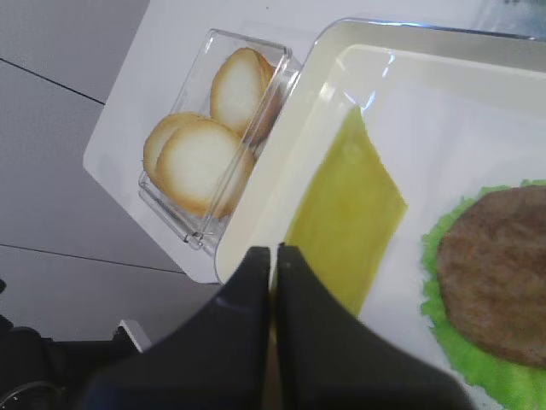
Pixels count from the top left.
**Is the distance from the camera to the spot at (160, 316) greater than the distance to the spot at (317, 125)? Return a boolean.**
true

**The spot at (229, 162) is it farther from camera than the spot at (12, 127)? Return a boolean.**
false

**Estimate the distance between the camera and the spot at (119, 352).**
53.7 cm

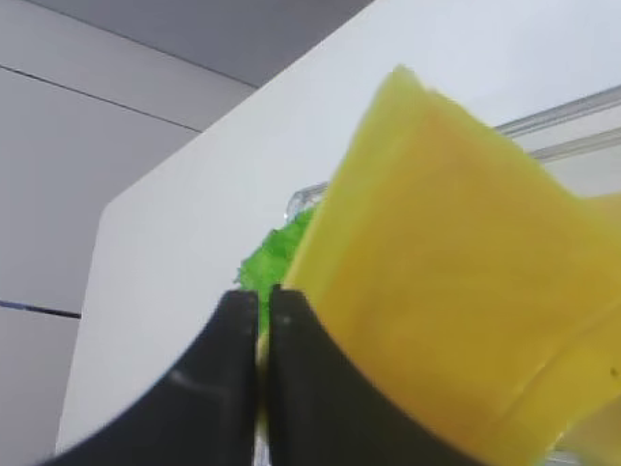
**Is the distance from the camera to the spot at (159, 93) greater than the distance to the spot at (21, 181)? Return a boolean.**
true

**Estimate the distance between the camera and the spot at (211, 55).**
130.9 cm

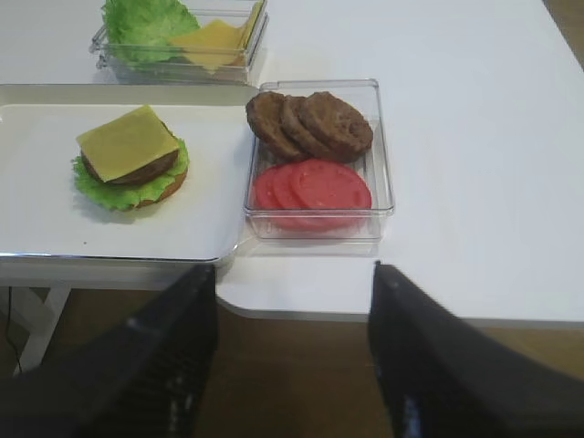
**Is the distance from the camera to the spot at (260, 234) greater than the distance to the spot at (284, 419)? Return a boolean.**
false

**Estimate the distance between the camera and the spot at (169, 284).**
41.0 cm

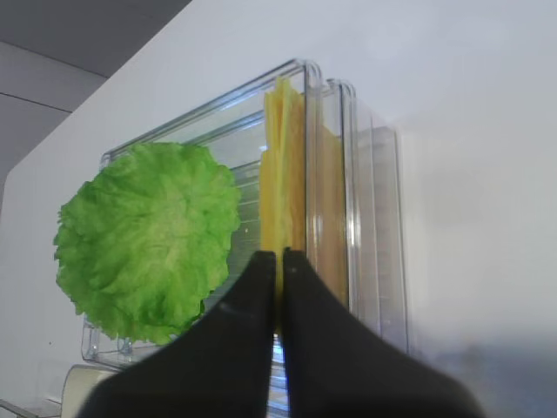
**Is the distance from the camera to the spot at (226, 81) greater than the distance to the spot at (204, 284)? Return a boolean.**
true

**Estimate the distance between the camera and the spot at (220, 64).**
34.0 cm

